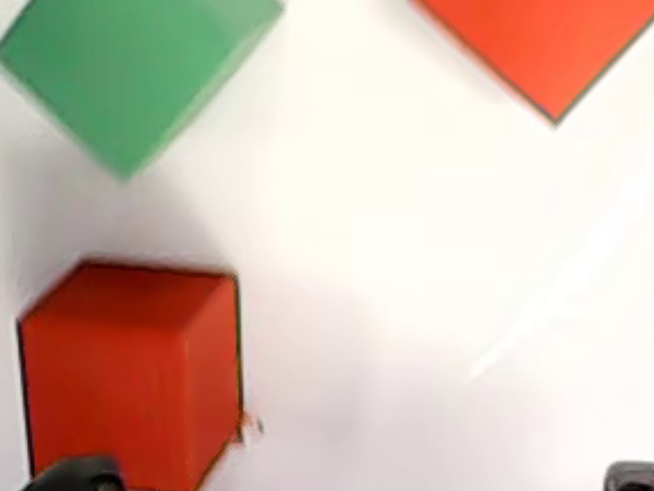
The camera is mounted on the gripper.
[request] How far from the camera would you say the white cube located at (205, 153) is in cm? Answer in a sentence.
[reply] No white cube in view, so I can't say.
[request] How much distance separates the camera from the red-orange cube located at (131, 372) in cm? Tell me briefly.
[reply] Close to 14.0 cm.
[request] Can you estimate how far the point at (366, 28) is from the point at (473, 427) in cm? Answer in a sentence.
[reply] I get 5.0 cm.
